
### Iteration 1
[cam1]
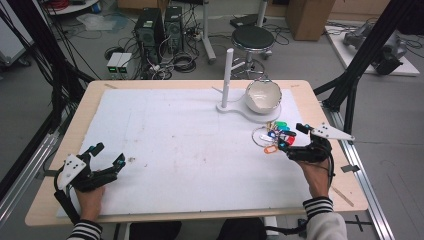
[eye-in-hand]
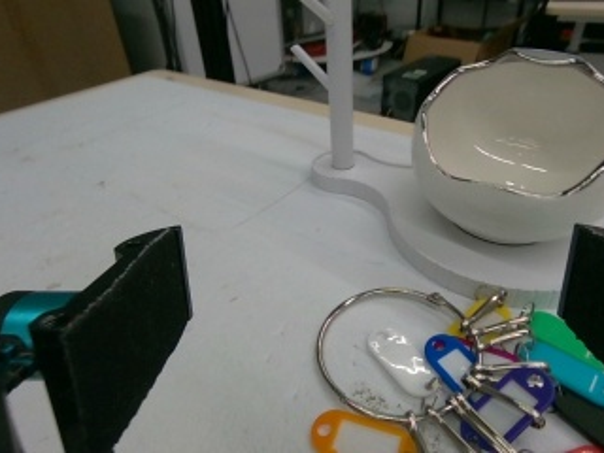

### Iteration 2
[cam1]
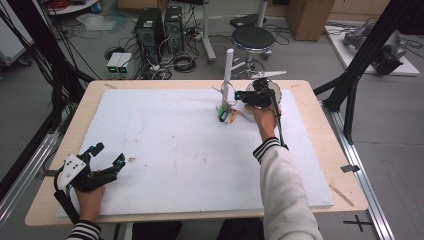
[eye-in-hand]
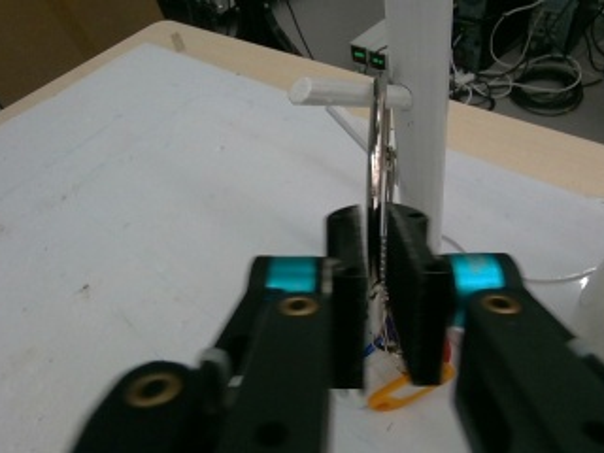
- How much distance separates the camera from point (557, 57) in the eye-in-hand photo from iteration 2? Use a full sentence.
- Looking through the camera, point (557, 57) in the eye-in-hand photo from iteration 2 is about 1.350 m away.
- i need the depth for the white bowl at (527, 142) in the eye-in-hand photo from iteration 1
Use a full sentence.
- The estimated depth of the white bowl at (527, 142) in the eye-in-hand photo from iteration 1 from the camera is 0.291 m.
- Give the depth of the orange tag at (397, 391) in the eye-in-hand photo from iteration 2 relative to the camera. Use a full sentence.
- The z-distance from the camera to the orange tag at (397, 391) in the eye-in-hand photo from iteration 2 is 0.204 m.
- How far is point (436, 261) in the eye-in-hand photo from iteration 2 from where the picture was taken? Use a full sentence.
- Point (436, 261) in the eye-in-hand photo from iteration 2 is at a depth of 0.083 m.
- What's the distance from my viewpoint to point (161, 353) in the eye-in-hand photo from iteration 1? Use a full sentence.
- Point (161, 353) in the eye-in-hand photo from iteration 1 is at a depth of 0.082 m.
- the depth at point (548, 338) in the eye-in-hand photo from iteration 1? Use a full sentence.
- The distance between the camera and point (548, 338) in the eye-in-hand photo from iteration 1 comes out to 0.209 m.
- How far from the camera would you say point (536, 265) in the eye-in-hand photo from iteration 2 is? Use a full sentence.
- Point (536, 265) in the eye-in-hand photo from iteration 2 lies at roughly 0.225 m from the camera.
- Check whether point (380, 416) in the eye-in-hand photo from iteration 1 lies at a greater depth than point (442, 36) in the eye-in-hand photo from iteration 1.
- No
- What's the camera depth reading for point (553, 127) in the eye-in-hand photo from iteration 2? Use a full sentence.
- Along the camera's viewing axis, point (553, 127) in the eye-in-hand photo from iteration 2 is 1.194 m out.
